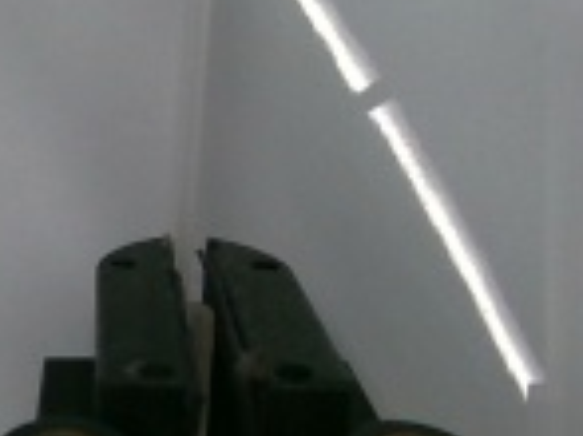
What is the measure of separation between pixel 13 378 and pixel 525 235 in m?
0.07

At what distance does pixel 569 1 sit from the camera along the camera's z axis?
139 mm

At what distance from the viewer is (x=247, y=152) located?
0.11 m

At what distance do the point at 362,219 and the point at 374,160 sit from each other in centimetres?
1.2

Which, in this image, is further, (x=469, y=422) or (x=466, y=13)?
(x=466, y=13)

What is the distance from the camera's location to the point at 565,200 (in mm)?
134

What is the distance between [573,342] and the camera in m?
0.13

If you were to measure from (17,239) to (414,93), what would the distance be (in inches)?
2.37

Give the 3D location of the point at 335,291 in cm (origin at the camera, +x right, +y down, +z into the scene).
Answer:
(0.5, 0.9, 10.4)

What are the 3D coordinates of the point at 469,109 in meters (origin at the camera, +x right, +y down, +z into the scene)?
(0.024, -0.016, 0.132)

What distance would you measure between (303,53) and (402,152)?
2.0cm

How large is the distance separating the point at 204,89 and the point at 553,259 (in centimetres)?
5.5

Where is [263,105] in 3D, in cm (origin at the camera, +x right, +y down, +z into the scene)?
(-0.4, -1.6, 12.2)

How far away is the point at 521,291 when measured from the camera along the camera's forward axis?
13.0cm

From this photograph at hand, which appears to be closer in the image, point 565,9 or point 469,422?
point 469,422

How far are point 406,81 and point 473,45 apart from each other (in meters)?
0.01

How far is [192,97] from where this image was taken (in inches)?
4.80

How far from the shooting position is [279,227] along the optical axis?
104 millimetres

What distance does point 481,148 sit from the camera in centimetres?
13.2

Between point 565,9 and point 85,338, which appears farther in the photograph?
point 565,9

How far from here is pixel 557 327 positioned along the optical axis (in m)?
0.13
